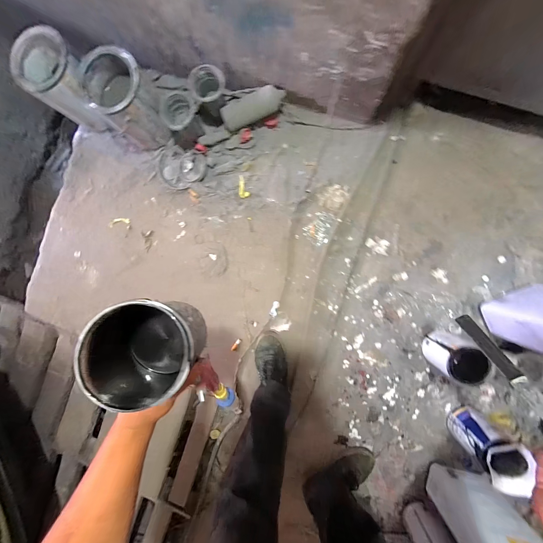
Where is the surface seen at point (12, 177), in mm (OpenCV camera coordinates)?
(-1137, -412, 1020)

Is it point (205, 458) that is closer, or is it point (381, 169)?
point (381, 169)

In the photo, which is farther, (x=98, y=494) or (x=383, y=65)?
(x=383, y=65)

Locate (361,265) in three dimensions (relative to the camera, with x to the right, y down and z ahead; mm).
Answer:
(284, -18, 730)

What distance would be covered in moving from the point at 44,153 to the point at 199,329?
1.445 metres

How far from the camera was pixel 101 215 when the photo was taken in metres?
0.846

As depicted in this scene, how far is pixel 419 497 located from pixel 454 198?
0.957 meters

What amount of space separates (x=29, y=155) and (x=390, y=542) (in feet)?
6.677

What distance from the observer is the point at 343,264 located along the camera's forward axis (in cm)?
73.6

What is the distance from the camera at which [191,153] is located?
29.93 inches

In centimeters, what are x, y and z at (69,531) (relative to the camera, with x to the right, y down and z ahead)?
(-20.3, 26.2, 23.5)

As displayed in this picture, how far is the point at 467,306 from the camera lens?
70.0cm

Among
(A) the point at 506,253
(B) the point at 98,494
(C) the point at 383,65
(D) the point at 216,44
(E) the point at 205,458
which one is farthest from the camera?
(E) the point at 205,458

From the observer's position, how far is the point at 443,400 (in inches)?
28.48

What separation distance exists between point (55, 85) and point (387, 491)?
62.61 inches

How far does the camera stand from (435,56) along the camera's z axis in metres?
0.596

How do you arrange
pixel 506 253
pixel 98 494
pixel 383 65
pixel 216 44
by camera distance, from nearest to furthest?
pixel 98 494, pixel 383 65, pixel 216 44, pixel 506 253

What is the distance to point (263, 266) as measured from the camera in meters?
0.768

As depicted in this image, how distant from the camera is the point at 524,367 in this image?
66.0 cm

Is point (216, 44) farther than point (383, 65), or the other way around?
point (216, 44)

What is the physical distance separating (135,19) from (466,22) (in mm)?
824

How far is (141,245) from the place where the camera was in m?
0.819

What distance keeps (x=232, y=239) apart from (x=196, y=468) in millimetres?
814
